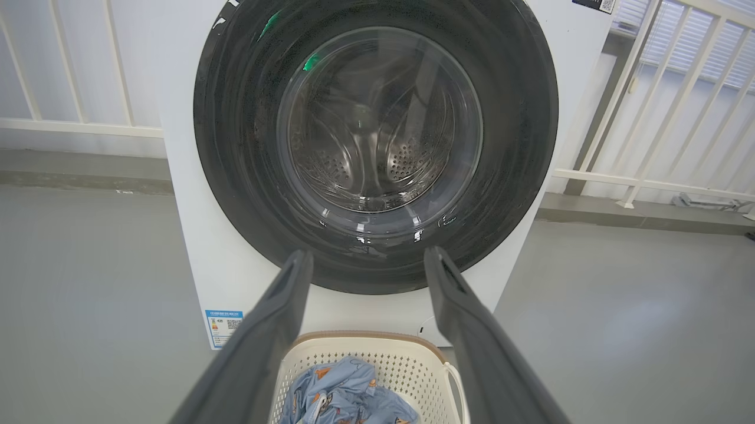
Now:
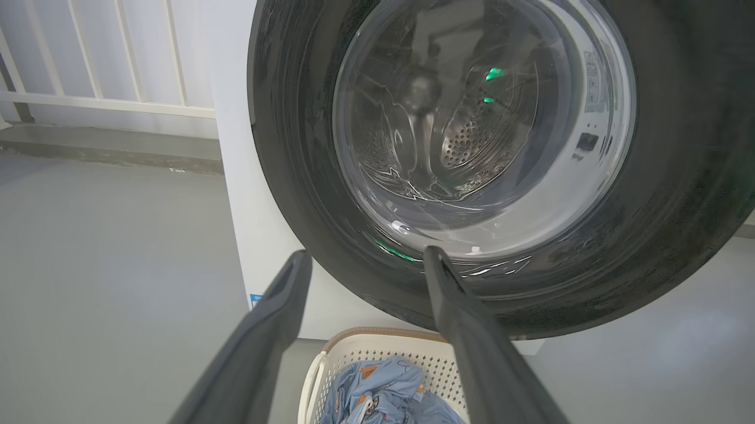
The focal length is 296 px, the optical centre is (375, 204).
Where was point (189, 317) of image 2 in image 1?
[141, 340]
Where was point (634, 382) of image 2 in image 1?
[566, 362]
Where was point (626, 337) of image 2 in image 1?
[559, 324]
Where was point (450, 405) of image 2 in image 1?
[402, 398]
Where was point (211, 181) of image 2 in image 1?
[161, 201]
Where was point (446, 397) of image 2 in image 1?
[398, 390]
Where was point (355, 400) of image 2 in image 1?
[310, 399]
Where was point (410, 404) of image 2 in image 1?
[365, 400]
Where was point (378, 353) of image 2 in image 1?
[333, 355]
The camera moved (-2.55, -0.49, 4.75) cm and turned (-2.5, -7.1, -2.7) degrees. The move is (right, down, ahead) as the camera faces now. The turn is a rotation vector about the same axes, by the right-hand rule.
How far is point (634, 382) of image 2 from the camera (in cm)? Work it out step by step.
In image 1: (566, 362)
Lens distortion: too large to triangulate
Depth by eye: about 55.6 cm
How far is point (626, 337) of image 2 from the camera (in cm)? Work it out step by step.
In image 1: (559, 324)
Lens distortion: too large to triangulate
Depth by eye: about 65.4 cm
